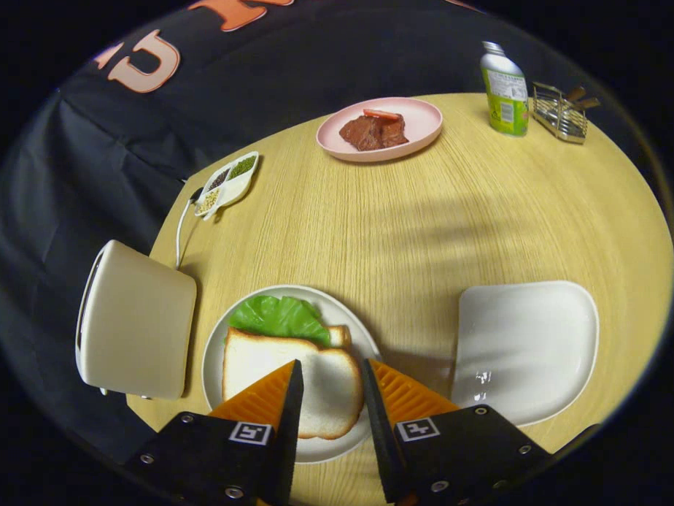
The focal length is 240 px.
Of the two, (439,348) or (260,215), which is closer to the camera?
(439,348)

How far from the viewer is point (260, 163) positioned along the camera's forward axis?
0.454 m

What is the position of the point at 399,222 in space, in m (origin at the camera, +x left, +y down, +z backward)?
(-0.066, -0.037, -0.245)

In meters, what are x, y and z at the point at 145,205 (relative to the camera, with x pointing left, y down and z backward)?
(0.761, -0.234, -0.715)

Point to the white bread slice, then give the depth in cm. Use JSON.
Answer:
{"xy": [326, 391], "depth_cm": 14.5}

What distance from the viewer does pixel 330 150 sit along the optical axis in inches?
12.36

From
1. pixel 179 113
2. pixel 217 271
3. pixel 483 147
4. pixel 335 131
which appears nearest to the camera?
pixel 483 147

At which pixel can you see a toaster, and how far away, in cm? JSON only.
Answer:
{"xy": [137, 323], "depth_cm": 20.4}

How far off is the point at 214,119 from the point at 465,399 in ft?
2.953

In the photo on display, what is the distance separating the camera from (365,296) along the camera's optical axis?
8.56 inches

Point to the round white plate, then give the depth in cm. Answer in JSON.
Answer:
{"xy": [213, 358], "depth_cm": 22.0}

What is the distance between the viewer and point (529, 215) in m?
0.182

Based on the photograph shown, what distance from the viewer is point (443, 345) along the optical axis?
0.546 feet

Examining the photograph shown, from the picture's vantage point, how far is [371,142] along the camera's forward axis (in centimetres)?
28.8

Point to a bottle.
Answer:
(505, 89)

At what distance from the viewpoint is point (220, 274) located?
1.049ft

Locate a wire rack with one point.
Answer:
[560, 112]

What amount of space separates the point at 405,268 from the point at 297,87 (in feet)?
1.838

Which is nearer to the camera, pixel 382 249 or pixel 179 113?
pixel 382 249

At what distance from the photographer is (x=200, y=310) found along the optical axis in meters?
0.301

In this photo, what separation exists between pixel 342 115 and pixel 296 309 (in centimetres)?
40.2

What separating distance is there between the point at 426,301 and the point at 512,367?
0.102 metres

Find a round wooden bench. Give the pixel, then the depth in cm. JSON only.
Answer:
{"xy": [440, 220], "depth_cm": 22.5}
